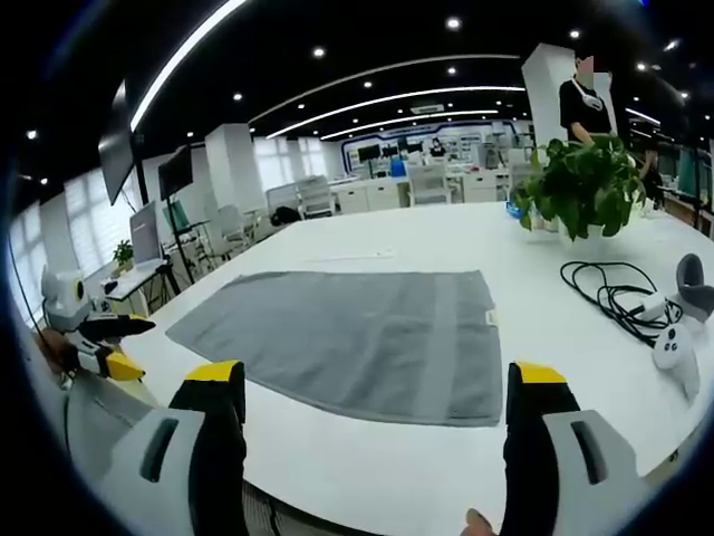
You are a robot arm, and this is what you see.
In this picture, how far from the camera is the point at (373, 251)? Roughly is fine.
68 centimeters
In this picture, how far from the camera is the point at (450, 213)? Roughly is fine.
93 centimeters
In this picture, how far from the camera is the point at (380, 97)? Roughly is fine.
441 centimeters
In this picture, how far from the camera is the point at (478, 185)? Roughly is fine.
244 centimeters
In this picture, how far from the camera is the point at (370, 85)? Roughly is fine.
391 centimeters
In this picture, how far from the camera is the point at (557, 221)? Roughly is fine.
54 centimeters
